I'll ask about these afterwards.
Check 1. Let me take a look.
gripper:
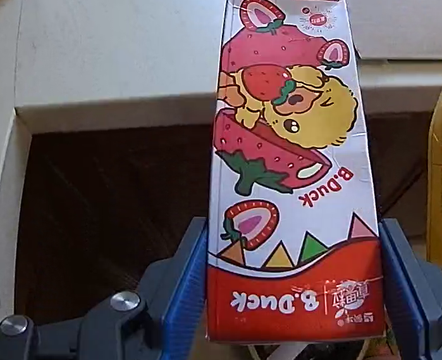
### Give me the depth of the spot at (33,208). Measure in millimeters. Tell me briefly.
I'd estimate 341 mm.

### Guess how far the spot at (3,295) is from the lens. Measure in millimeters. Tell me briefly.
250 mm, roughly.

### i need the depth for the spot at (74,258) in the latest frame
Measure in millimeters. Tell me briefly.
The camera is 446 mm from the spot at (74,258) in the latest frame.

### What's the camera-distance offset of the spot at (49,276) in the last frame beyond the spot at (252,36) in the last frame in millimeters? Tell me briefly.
228 mm, approximately.

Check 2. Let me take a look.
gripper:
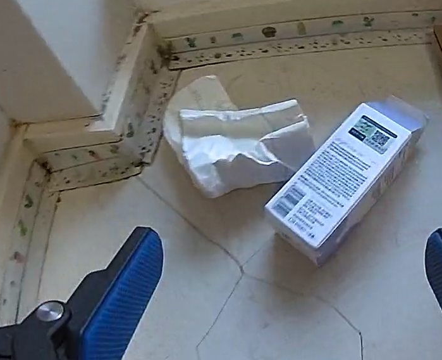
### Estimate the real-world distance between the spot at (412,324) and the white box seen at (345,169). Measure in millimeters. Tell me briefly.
It comes to 92 mm.

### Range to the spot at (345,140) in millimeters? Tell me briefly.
That's 203 mm.

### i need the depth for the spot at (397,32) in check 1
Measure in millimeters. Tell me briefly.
Around 293 mm.

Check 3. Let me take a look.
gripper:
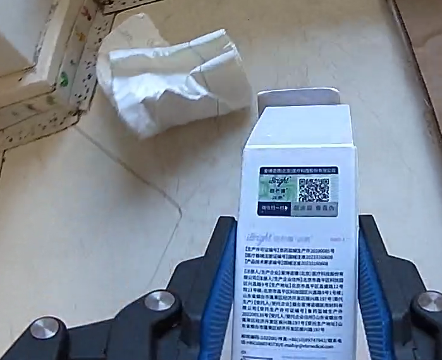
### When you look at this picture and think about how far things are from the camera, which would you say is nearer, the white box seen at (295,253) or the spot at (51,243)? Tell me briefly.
The white box seen at (295,253) is closer.

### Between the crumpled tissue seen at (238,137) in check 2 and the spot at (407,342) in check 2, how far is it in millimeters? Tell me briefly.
Roughly 151 mm.

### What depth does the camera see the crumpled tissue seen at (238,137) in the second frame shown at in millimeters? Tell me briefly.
230 mm or so.

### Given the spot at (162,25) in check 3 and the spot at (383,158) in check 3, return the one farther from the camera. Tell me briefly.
I'd go with the spot at (162,25) in check 3.

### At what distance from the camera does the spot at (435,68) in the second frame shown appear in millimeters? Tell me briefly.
It's about 243 mm away.

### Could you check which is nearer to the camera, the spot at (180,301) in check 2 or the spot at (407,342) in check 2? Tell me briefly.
That's the spot at (407,342) in check 2.

